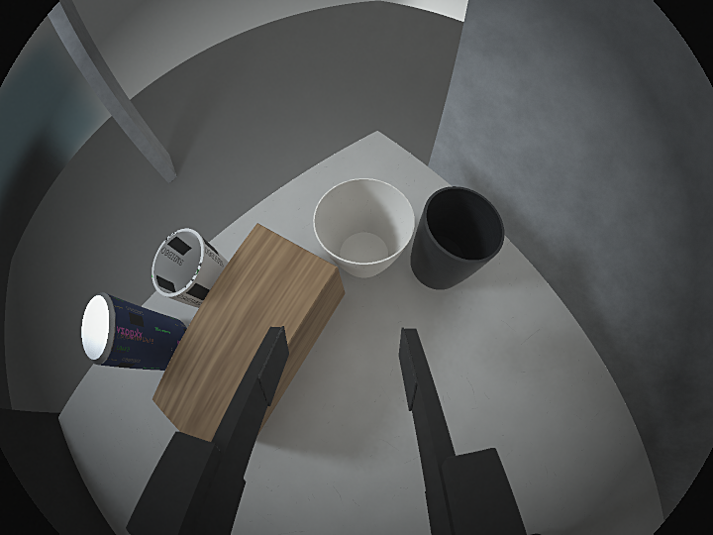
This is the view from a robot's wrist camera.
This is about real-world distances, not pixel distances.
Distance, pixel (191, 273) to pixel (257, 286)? 113 mm
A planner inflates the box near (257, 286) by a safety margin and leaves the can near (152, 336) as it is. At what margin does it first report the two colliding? 34 mm
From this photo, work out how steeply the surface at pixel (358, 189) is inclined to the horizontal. 83°
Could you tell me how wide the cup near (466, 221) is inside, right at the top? 67 mm
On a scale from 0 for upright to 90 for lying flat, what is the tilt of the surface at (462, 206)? 1°
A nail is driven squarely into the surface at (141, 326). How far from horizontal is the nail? 0°
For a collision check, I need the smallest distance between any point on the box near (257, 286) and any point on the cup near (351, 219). 6 mm
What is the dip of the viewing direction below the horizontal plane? 69°
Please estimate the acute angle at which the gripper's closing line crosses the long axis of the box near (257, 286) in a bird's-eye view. 60°
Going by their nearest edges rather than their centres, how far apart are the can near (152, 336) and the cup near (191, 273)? 39 mm
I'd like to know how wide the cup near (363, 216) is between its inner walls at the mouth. 82 mm
